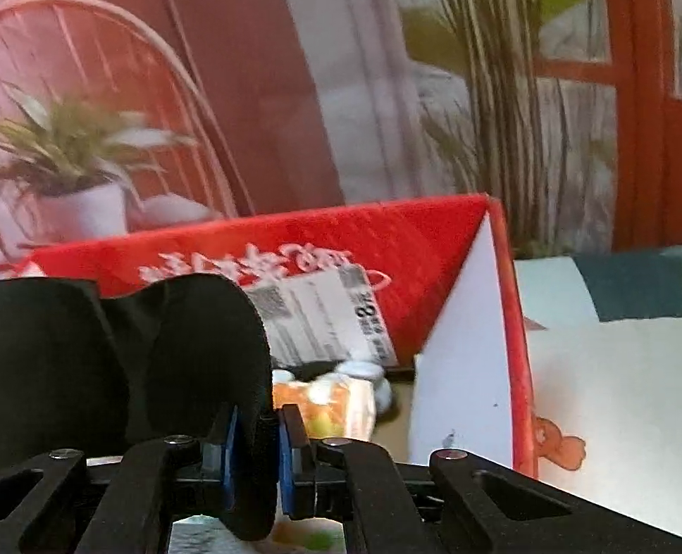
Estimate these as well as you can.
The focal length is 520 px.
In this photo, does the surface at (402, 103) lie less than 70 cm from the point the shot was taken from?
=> Yes.
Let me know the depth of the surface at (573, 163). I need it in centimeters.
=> 47.2
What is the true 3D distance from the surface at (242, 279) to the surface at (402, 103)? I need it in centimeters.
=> 26.7
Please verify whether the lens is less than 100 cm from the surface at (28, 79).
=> Yes.
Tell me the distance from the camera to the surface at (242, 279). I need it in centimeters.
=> 30.8
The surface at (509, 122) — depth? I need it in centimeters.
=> 46.9
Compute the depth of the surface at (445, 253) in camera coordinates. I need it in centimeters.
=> 27.6
